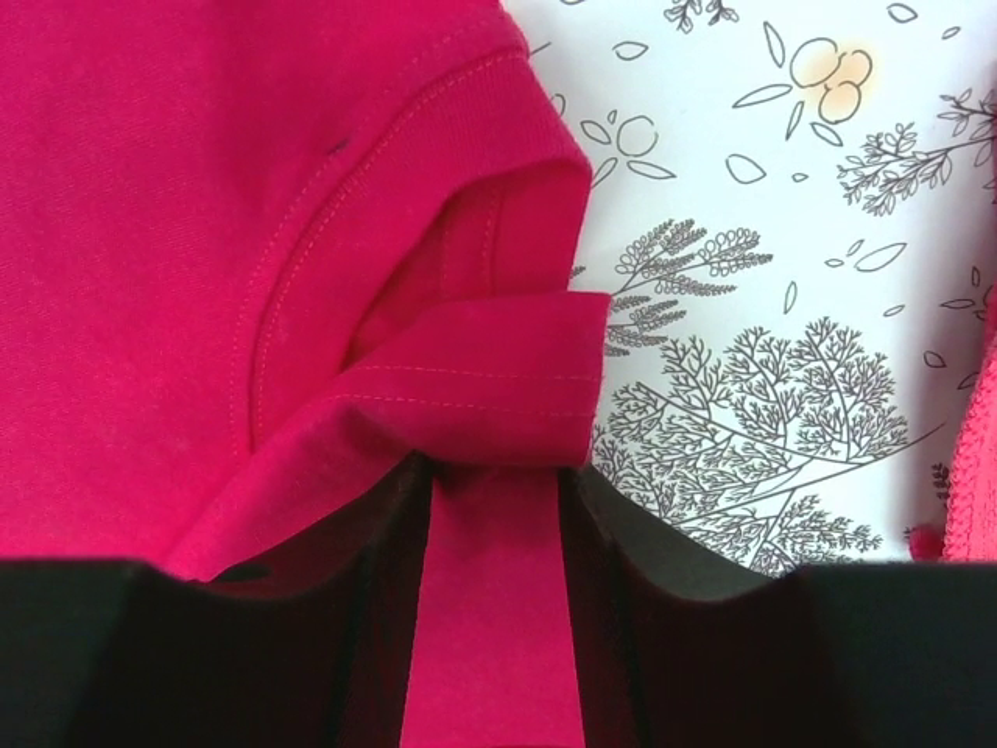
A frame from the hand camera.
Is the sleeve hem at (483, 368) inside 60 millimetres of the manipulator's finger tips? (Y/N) Y
